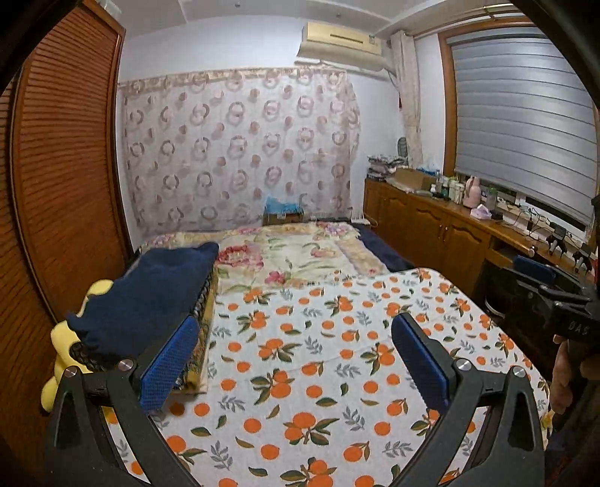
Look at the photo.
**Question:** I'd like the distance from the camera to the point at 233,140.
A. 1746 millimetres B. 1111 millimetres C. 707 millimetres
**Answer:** A.

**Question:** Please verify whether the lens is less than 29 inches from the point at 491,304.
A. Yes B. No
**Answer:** B.

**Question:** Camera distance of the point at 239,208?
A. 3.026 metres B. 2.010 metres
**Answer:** B.

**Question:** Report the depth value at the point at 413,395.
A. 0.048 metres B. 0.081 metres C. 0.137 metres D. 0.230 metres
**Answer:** D.

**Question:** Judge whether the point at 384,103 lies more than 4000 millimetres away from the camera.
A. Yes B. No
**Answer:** B.

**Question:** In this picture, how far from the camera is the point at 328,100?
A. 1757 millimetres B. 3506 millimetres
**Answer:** A.

